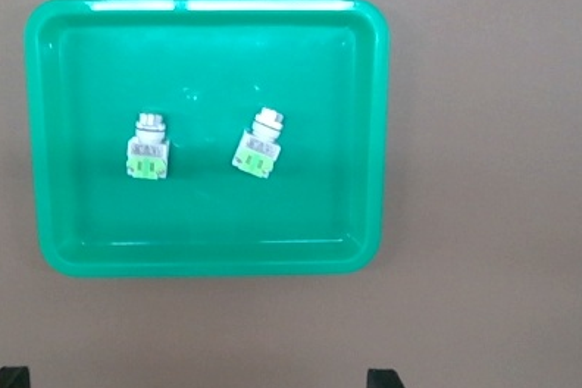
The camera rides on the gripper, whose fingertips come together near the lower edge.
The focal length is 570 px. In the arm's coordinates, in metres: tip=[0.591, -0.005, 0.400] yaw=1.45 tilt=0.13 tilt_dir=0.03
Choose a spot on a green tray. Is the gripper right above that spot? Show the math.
Green tray: pixel (200, 63)
Where the gripper would land: (218, 141)
Offset right in the picture ≈ -0.014 m
Offset up in the picture ≈ 0.076 m
Picture right, in the arm's axes = (cos(yaw), sin(yaw)) = (cos(1.45), sin(1.45)) = (0.121, 0.993)
Picture up, in the arm's axes = (-sin(yaw), cos(yaw)) = (-0.993, 0.121)
Move = offset right × picture right + offset up × picture up = -0.014 × (0.121, 0.993) + 0.076 × (-0.993, 0.121) = (-0.077, -0.005) m
Goal = tip + move = (0.591, -0.005) + (-0.077, -0.005) = (0.514, -0.010) m
Distance to move = √((-0.077)² + (-0.005)²) = 0.077 m
Lined up (within 0.02 m)? 0.077 ≥ 0.02, so no
